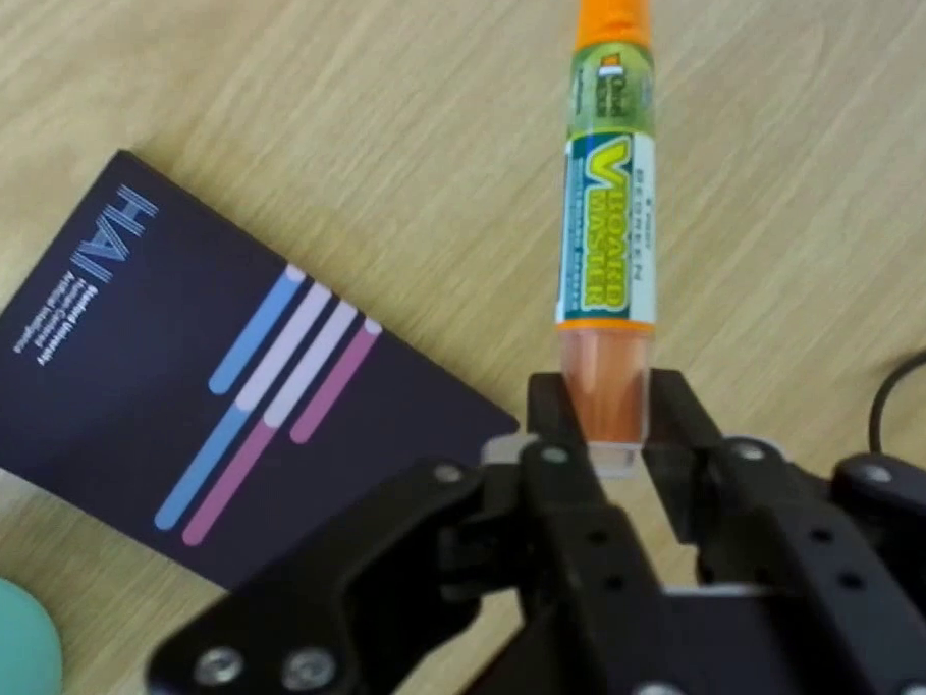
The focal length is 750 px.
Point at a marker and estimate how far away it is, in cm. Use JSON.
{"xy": [605, 316], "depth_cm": 16.3}
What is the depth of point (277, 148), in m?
0.321
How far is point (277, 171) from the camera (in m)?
0.322
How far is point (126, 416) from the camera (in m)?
0.309
